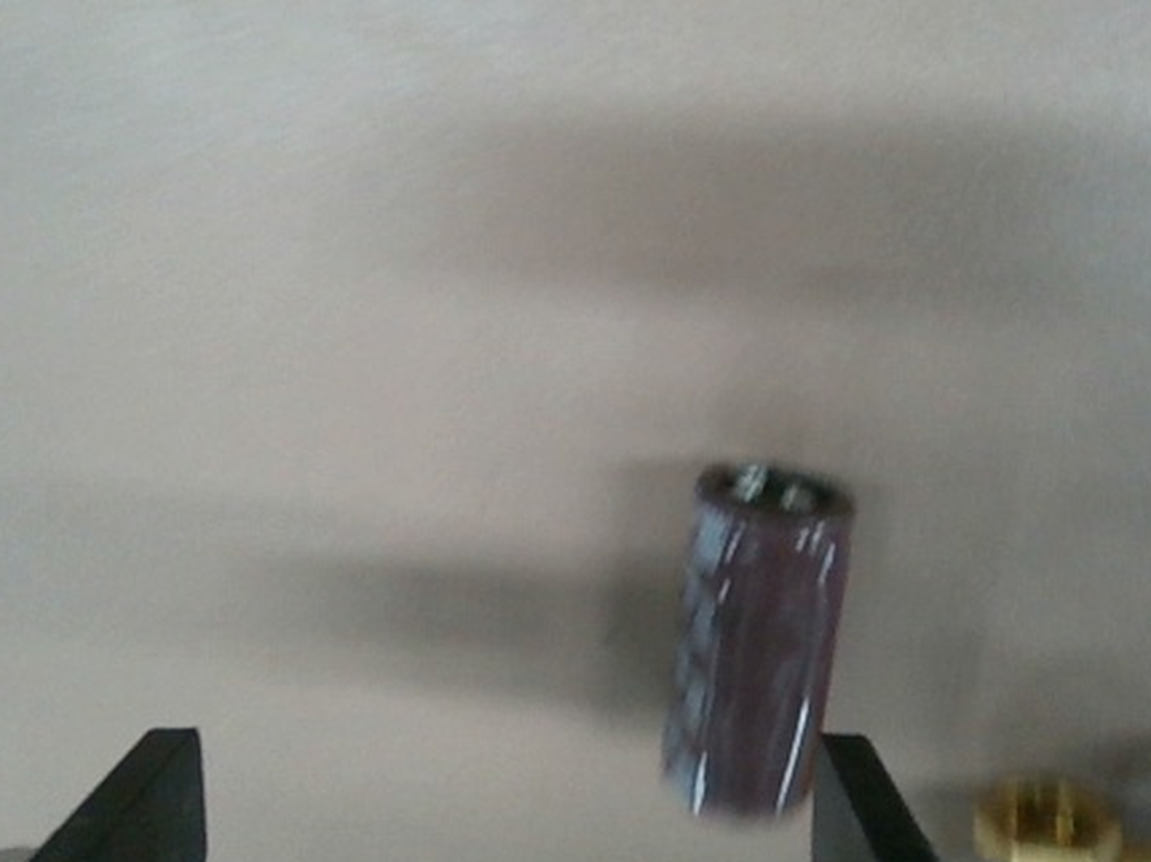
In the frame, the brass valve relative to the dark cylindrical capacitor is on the right.
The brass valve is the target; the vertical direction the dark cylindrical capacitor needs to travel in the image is down.
